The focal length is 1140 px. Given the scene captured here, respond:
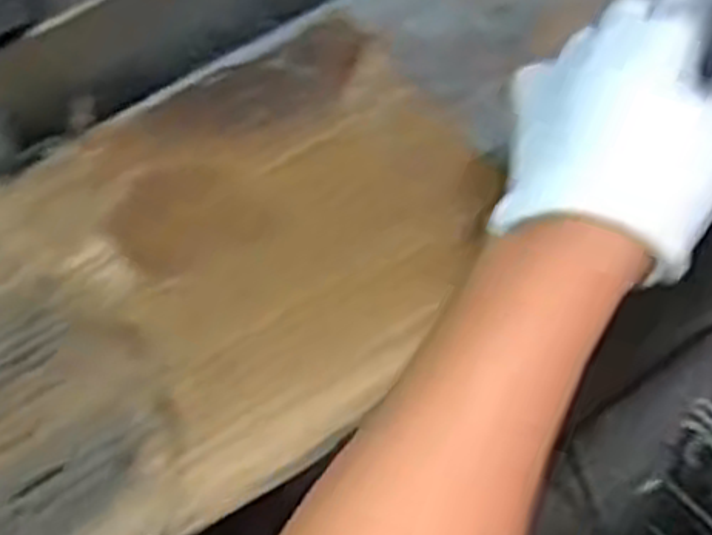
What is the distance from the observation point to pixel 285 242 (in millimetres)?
526

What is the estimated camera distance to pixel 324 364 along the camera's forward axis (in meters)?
0.488

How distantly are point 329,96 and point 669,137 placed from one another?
204 mm

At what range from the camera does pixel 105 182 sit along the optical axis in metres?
0.559

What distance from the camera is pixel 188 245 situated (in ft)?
1.736

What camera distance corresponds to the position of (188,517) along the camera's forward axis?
0.464 meters

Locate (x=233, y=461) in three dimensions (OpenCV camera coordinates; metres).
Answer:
(-0.049, 0.078, 0.469)

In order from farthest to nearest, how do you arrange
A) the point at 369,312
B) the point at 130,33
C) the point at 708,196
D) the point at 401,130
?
the point at 130,33 > the point at 401,130 > the point at 369,312 > the point at 708,196

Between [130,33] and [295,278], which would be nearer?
[295,278]

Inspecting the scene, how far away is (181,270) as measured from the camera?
523mm

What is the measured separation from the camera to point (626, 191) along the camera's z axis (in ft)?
1.337

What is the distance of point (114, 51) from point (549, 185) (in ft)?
0.956

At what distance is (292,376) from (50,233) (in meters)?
0.145

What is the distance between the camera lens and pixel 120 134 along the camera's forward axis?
57.5 cm

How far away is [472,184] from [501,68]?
0.075m

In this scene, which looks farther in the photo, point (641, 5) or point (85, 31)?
point (85, 31)

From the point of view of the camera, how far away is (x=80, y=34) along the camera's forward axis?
608 millimetres

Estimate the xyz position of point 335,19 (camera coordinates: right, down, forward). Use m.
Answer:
(-0.011, -0.131, 0.598)

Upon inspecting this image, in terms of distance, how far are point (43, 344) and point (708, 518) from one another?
1.845ft

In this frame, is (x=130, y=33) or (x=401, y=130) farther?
(x=130, y=33)

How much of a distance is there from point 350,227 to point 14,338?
157 mm

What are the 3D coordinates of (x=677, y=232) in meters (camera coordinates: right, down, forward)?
(0.116, -0.013, 0.406)

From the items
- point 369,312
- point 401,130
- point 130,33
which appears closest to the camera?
point 369,312
